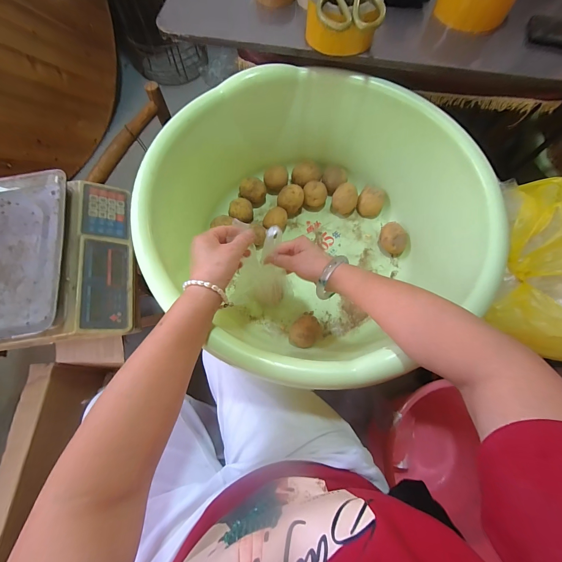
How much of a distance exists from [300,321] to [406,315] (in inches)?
9.97

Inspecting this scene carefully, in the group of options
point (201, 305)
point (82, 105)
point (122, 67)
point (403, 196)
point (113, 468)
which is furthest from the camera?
point (122, 67)

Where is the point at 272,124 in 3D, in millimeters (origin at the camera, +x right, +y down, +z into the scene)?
(-19, -340, 606)

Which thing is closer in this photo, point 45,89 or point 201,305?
point 201,305

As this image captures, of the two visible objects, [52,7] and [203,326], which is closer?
[203,326]

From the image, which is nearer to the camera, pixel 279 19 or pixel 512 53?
pixel 279 19

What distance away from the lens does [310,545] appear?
0.641ft

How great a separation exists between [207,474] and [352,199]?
1.917 feet

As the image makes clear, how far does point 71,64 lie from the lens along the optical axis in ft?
3.509

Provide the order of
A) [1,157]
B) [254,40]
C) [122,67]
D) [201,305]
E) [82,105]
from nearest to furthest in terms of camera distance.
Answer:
1. [201,305]
2. [254,40]
3. [1,157]
4. [82,105]
5. [122,67]

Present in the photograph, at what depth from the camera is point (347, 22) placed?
17.08 inches

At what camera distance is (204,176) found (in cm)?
57.8

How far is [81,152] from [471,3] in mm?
1371

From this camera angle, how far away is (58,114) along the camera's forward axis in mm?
1067

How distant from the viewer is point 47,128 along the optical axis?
104.8 cm

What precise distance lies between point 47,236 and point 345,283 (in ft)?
1.876

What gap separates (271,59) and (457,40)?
0.376m

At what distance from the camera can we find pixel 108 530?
0.677 ft

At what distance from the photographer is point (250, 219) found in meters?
0.654

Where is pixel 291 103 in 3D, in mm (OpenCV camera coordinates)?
(22, -368, 579)

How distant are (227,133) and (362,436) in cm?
89.4

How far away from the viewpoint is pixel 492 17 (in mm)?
527

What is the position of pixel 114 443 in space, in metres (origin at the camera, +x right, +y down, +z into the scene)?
(-0.140, 0.137, 0.235)
